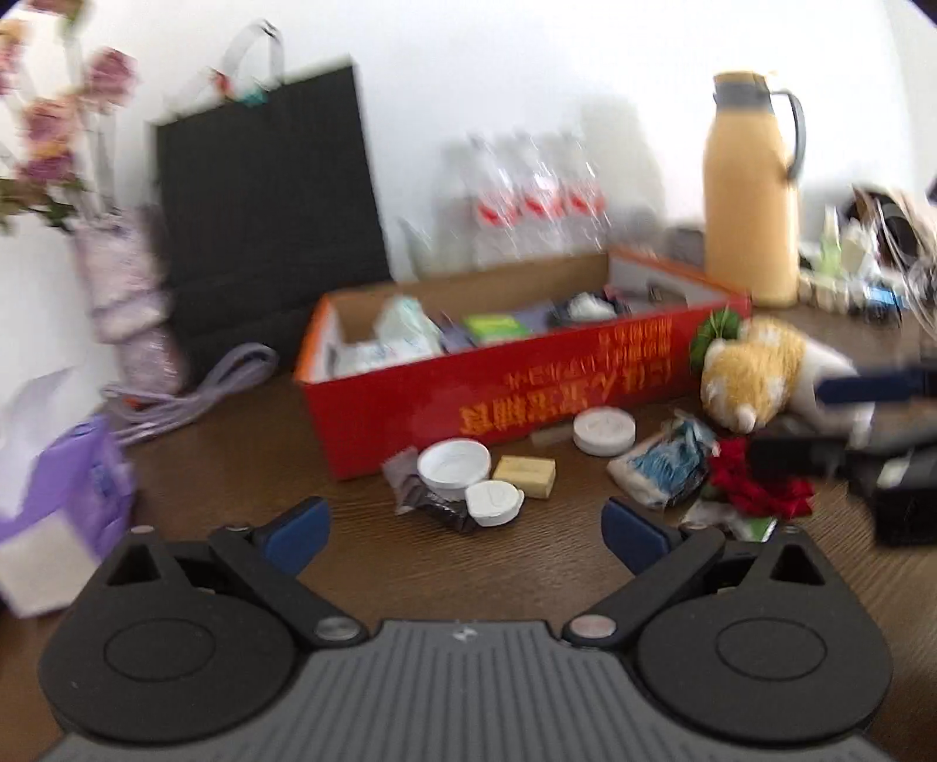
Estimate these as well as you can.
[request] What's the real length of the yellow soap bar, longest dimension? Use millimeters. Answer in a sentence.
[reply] The overall length of the yellow soap bar works out to 34 mm.
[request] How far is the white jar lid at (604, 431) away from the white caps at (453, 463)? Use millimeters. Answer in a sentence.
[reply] A straight line from the white jar lid to the white caps would be 97 mm long.
